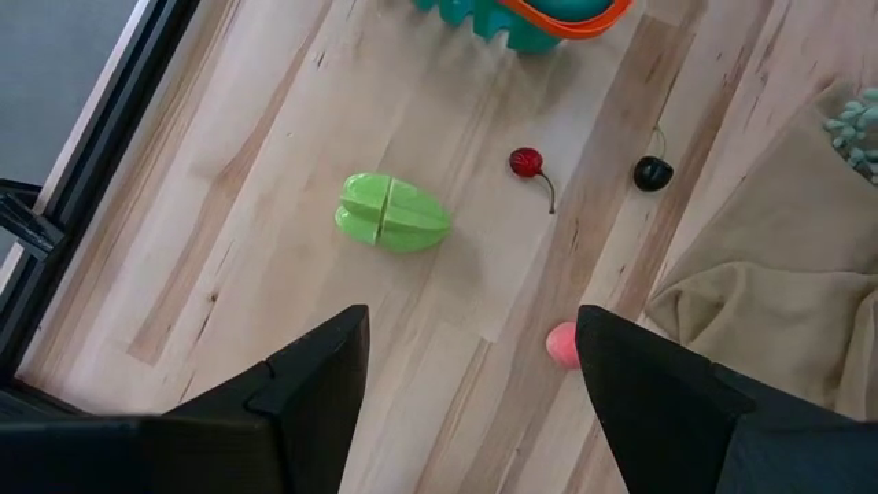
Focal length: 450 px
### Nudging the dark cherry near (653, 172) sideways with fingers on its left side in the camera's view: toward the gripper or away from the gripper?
away from the gripper

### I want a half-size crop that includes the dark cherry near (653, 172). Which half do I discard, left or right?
left

